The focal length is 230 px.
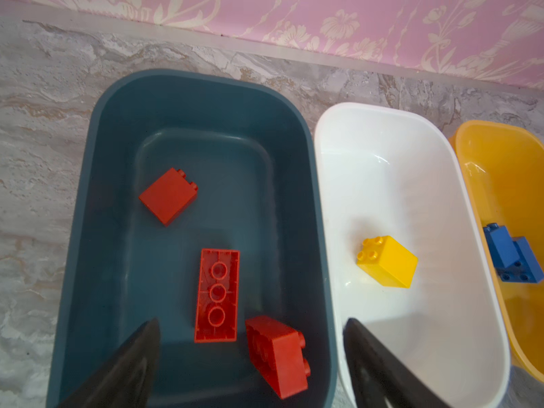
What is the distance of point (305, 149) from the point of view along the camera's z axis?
0.639ft

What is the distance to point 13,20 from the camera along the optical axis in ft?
0.648

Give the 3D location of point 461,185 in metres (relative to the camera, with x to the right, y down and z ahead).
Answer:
(0.185, -0.018, 0.244)

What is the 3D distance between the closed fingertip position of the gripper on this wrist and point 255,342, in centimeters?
10.6

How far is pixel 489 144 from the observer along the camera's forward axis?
0.320 meters

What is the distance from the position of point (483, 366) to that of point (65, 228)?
14.48 inches

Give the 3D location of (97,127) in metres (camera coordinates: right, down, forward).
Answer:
(-0.116, -0.047, 0.140)

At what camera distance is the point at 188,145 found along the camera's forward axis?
0.222 meters

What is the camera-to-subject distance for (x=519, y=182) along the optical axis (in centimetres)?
33.2

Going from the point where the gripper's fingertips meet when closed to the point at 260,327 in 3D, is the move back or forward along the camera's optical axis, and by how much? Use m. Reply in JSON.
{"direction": "forward", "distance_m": 0.085}

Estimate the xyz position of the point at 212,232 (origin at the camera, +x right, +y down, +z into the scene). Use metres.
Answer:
(-0.057, 0.025, 0.212)

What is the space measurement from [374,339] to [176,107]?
0.673 feet

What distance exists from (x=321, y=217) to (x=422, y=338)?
185 mm

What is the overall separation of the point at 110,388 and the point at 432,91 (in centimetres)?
48.5

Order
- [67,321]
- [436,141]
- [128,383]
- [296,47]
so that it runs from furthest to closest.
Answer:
1. [296,47]
2. [436,141]
3. [67,321]
4. [128,383]

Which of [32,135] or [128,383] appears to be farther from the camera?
[32,135]

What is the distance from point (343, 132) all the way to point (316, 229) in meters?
0.124

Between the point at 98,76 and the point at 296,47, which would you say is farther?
the point at 296,47

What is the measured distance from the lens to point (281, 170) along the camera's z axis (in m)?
0.233

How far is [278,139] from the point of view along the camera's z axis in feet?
0.738

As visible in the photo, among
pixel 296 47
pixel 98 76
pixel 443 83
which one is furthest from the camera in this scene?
pixel 443 83

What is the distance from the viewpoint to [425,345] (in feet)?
0.828

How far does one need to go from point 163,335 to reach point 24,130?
0.205 meters

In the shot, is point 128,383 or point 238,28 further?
point 238,28

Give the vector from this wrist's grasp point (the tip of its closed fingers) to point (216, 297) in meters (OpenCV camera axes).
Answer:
(-0.036, 0.022, 0.090)

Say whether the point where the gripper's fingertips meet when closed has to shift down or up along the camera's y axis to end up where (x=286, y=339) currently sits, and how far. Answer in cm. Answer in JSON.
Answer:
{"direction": "down", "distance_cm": 3.3}

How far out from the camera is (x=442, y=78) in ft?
1.358
